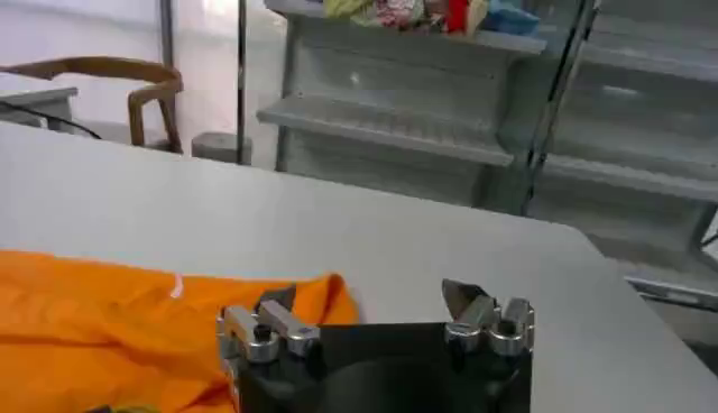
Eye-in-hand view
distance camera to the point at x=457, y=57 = 1.5m
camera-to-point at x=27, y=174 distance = 0.5m
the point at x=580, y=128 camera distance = 1.3m
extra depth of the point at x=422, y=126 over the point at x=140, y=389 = 1.2m
